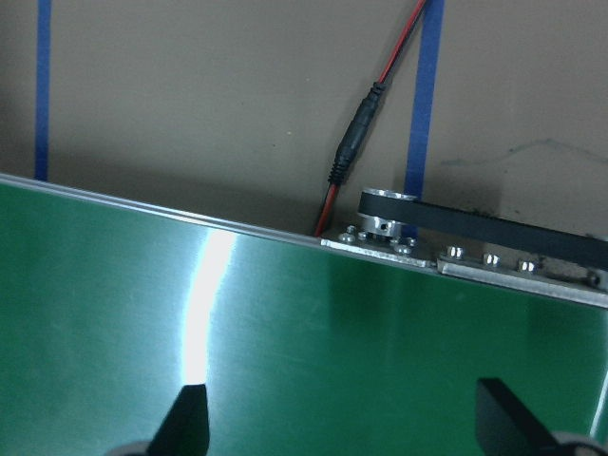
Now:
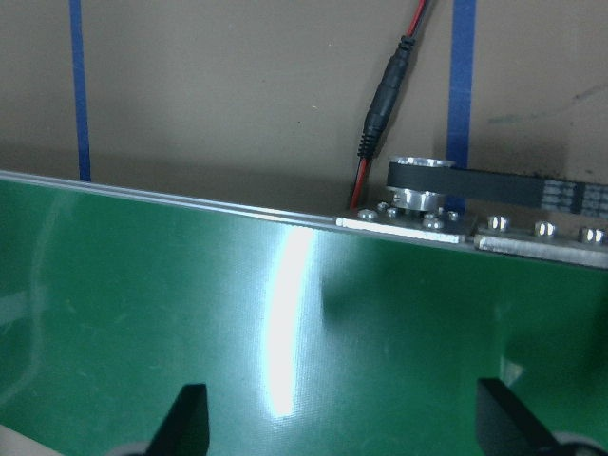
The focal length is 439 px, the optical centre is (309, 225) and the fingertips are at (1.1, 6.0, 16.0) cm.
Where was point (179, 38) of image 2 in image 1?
[158, 51]
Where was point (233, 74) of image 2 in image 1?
[211, 93]
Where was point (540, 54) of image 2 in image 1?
[485, 112]
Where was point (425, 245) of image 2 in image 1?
[398, 267]
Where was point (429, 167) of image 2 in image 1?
[397, 200]
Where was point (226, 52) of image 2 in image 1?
[206, 71]
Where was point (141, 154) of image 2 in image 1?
[106, 157]
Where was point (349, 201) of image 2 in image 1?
[316, 221]
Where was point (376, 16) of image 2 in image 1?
[352, 61]
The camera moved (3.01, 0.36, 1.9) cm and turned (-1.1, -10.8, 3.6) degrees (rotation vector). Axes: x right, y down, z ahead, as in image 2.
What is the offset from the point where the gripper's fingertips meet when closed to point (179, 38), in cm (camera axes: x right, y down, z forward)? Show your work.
In image 1: (158, 51)
Lens distortion: small
Without the rotation = (158, 51) rotated by (1.1, 10.8, -3.6) degrees = (235, 57)
Parallax in x = 235 - 179 = 56 px
Pixels from centre = 235 - 309 = -74 px
Depth = (focal length · move right - pixels from centre · move ahead) / parallax = (439 · 3.01 - (-74) · 1.9) / 56 = (1321.39 - (-140.6)) / 56 = 1461.99 / 56 = 26.1 cm
Right of the camera = (x - centre x) · depth / focal length = (179 - 309) · 26.1 / 439 = -7.7 cm
Down from the camera = (y - centre y) · depth / focal length = (38 - 225) · 26.1 / 439 = -11.1 cm
Offset = (right, down, depth) - fingertips = (-7.7, -11.1, 26.1) - (1.1, 6.0, 16.0) = (-8.8, -17.1, 10.1) cm
Between the fingers? no
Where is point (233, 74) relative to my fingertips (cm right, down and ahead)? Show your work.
In image 1: (211, 93)
Lens distortion: small
Without the rotation = (211, 93) rotated by (1.1, 10.8, -3.6) degrees = (287, 91)
Parallax in x = 287 - 233 = 54 px
Pixels from centre = 287 - 309 = -22 px
Depth = (focal length · move right - pixels from centre · move ahead) / parallax = (439 · 3.01 - (-22) · 1.9) / 54 = (1321.39 - (-41.8)) / 54 = 1363.19 / 54 = 25.2 cm
Right of the camera = (x - centre x) · depth / focal length = (233 - 309) · 25.2 / 439 = -4.4 cm
Down from the camera = (y - centre y) · depth / focal length = (74 - 225) · 25.2 / 439 = -8.7 cm
Offset = (right, down, depth) - fingertips = (-4.4, -8.7, 25.2) - (1.1, 6.0, 16.0) = (-5.5, -14.7, 9.2) cm
Between the fingers? no
